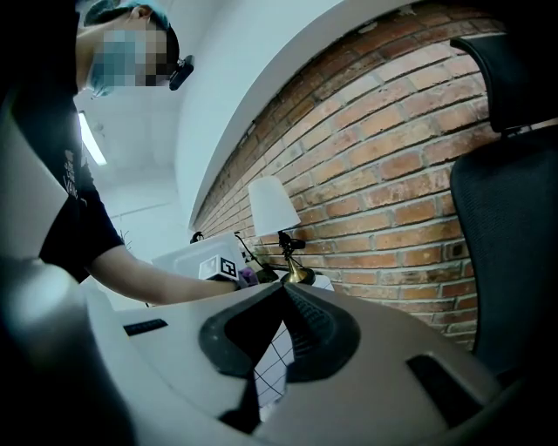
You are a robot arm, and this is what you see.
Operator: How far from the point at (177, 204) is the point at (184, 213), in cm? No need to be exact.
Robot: 51 centimetres
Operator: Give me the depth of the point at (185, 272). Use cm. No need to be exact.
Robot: 35 centimetres
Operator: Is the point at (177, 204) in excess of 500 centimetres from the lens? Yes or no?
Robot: no
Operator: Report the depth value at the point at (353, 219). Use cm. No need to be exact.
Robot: 36 centimetres
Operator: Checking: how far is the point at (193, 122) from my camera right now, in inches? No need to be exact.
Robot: 32 inches
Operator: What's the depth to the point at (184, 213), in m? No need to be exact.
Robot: 2.35 metres
